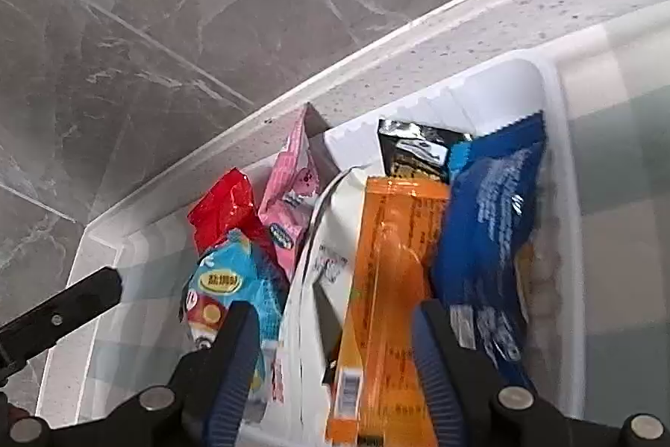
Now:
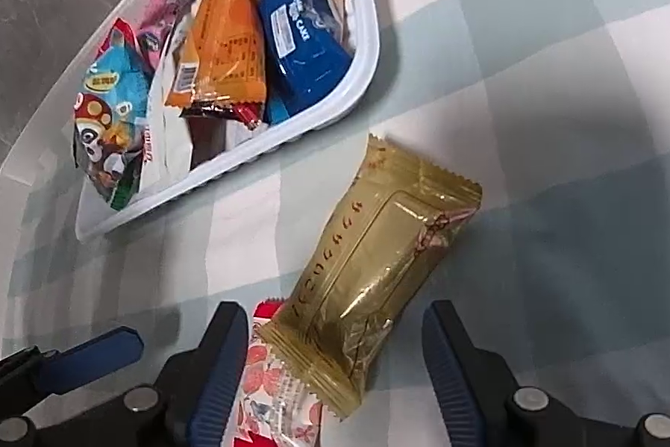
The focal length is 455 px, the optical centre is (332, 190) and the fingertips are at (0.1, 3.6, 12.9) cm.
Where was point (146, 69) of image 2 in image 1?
[275, 274]
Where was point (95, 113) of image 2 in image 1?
[212, 319]
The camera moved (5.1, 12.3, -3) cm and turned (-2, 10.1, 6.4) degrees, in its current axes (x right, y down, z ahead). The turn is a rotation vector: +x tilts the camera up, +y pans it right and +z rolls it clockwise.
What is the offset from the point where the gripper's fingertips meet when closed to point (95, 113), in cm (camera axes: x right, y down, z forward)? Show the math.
In image 1: (212, 319)
Lens distortion: too large to triangulate
Depth by eye ≈ 25.9 cm
Right of the camera ≈ -15.2 cm
Down from the camera ≈ -5.0 cm
Offset = (right, down, depth) - fingertips = (-15.2, -5.0, 25.9) - (0.1, 3.6, 12.9) = (-15.3, -8.6, 13.0) cm
Between the fingers? no
